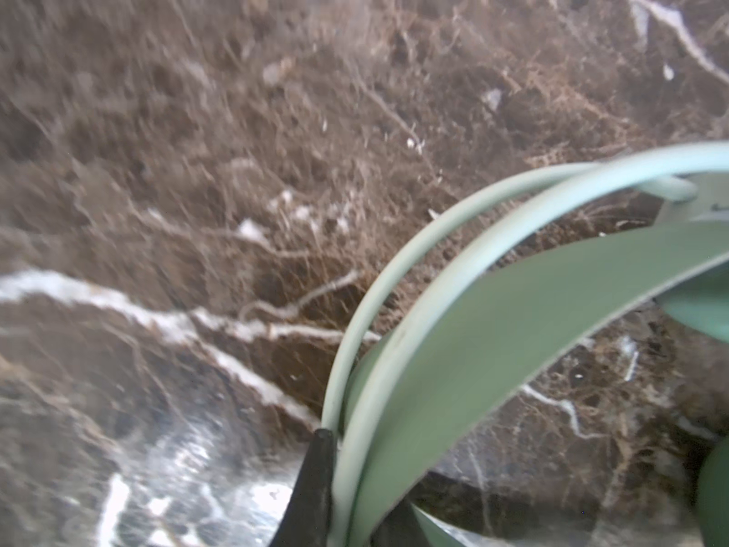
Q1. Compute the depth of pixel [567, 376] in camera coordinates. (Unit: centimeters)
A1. 13.1 cm.

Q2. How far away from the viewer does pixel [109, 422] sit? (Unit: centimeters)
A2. It's 9.8 cm away.

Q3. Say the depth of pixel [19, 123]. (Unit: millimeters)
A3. 93 mm, roughly.

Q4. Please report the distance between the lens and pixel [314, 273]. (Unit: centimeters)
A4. Depth: 11.1 cm.

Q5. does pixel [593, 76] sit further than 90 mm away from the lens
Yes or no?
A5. Yes.

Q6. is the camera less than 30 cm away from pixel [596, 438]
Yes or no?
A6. Yes.

